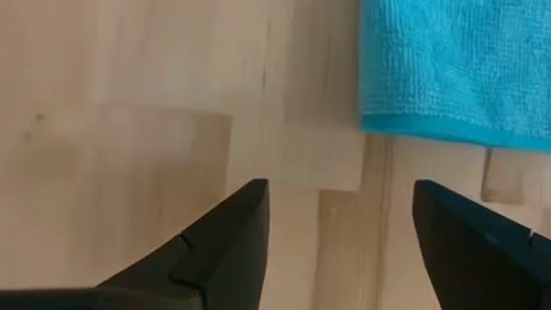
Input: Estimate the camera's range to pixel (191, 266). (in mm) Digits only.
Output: 67
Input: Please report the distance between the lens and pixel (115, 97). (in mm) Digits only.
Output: 130
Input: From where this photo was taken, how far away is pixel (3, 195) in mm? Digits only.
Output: 130
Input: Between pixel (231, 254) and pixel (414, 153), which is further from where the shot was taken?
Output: pixel (414, 153)
